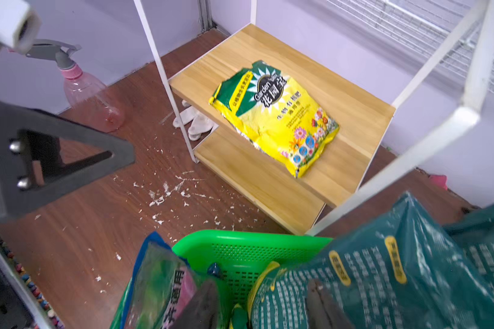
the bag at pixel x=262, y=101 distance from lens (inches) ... 9.7
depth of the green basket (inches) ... 13.3
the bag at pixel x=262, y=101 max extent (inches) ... 5.3
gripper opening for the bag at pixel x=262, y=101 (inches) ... 3.6
